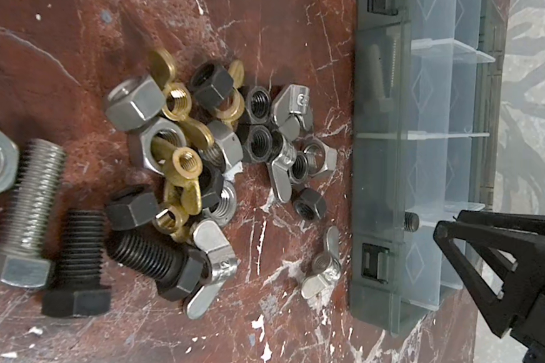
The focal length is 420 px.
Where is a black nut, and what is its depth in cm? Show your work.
Location: (131, 207)
Endpoints: (107, 217), (156, 198)
Size in pixels = √((156 - 107)² + (217 - 198)²) = 53 px
Actual size ≈ 2.1 cm
Distance from the camera = focal length × actual size / size in pixels = 420 × 2.1 / 53 = 16.6 cm
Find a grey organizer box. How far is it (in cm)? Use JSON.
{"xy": [431, 30], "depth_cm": 35.2}
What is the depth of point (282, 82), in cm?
27.3
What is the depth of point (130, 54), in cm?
19.1
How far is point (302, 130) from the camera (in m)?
0.292
